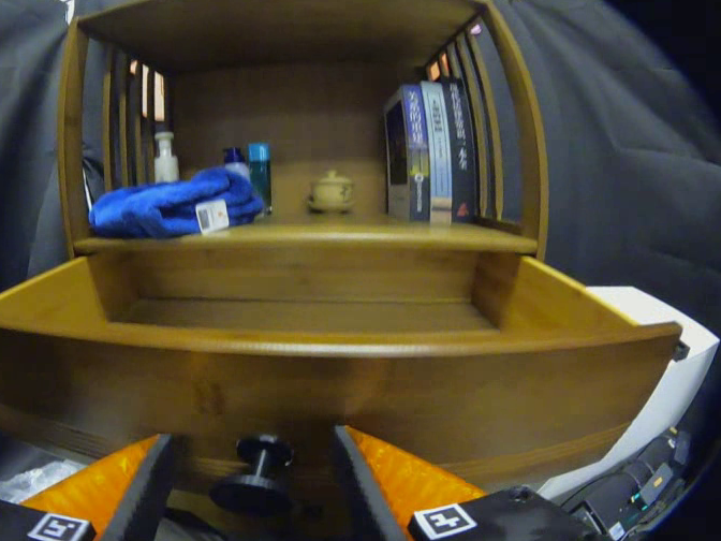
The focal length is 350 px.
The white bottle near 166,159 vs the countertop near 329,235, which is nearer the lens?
the countertop
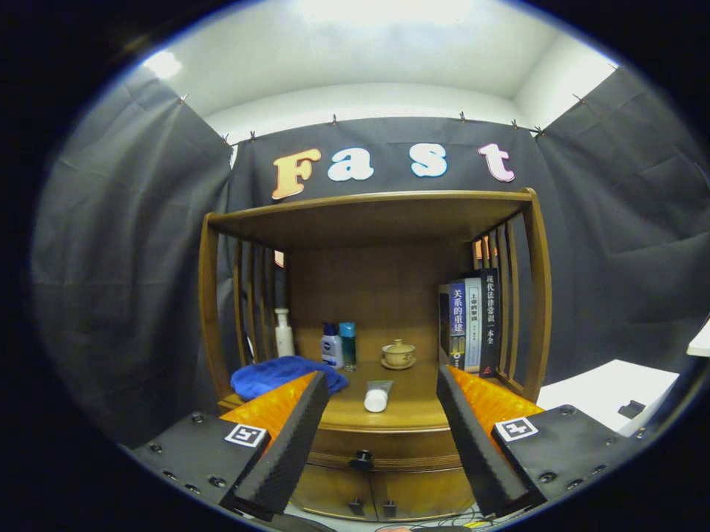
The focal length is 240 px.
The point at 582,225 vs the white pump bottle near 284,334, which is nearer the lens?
the white pump bottle near 284,334
